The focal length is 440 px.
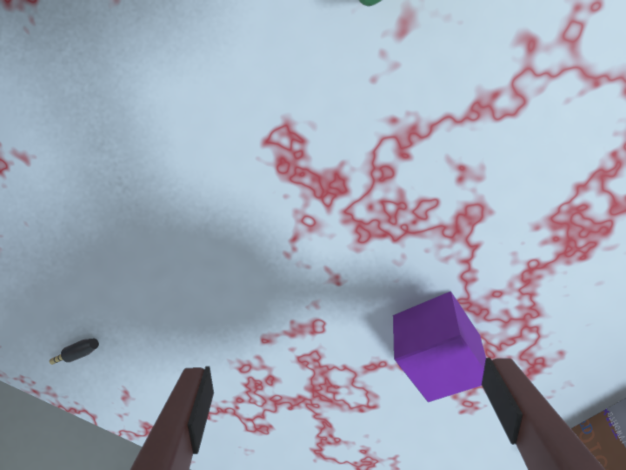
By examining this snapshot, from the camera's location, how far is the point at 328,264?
185 millimetres

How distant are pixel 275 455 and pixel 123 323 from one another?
0.395 ft

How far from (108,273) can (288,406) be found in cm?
11.6

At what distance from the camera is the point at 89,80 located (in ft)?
0.521

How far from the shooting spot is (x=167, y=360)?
231 millimetres

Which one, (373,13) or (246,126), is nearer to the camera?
(373,13)

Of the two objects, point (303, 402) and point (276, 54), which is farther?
point (303, 402)

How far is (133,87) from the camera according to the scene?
15.8 cm

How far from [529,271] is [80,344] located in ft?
0.710

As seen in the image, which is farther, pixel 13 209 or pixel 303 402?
pixel 303 402

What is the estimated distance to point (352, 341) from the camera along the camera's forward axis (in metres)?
0.205

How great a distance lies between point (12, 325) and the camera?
234mm

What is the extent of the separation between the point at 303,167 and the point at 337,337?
86mm

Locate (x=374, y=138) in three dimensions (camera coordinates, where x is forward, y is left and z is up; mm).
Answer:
(155, -22, 34)

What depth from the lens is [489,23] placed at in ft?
0.434

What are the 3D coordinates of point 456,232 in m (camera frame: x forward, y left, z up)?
(0.169, -0.056, 0.001)

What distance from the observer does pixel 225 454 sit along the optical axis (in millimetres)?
267
